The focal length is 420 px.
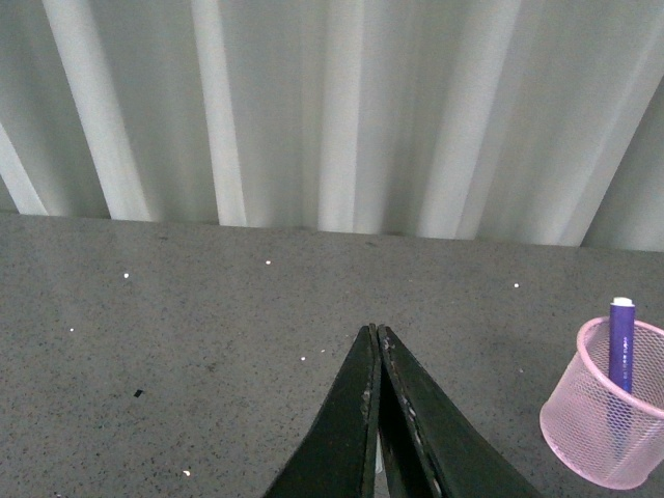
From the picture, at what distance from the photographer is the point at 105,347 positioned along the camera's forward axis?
0.402 metres

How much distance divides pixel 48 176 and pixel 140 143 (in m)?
0.160

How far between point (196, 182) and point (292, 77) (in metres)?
0.214

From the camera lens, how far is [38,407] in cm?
34.3

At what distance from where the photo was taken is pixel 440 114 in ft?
1.691

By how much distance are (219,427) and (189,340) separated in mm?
108

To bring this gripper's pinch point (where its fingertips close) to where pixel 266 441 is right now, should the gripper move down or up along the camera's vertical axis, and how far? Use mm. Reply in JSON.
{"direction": "down", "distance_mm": 127}

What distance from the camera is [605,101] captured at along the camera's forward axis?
0.477 m

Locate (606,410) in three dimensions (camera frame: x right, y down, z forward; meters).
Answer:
(0.186, 0.105, 0.278)

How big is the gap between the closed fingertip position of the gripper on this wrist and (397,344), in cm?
1.4

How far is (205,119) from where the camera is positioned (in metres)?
0.542

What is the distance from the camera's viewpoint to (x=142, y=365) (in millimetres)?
385

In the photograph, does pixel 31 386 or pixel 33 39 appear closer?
pixel 31 386

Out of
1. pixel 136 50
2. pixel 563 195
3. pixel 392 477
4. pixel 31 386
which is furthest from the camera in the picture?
pixel 563 195

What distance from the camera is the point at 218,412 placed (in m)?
0.349

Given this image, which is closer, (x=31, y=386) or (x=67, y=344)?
(x=31, y=386)

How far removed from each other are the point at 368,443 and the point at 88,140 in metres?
0.610

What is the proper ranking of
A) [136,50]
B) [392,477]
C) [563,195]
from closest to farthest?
[392,477], [136,50], [563,195]

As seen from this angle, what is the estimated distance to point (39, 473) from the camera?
0.298m

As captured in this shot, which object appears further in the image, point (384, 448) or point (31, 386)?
point (31, 386)

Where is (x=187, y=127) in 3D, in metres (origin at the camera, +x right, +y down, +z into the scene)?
(-0.198, -0.176, 0.566)

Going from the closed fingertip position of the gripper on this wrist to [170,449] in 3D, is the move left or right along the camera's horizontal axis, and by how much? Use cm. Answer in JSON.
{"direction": "left", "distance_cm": 13.4}

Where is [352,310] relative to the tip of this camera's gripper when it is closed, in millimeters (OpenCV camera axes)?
(14, 41, 363)

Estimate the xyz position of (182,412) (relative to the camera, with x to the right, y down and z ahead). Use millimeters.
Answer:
(-126, 132, 346)

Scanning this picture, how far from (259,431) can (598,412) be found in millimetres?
251

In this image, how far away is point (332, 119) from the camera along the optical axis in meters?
0.515

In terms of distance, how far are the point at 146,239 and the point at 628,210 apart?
68.4cm
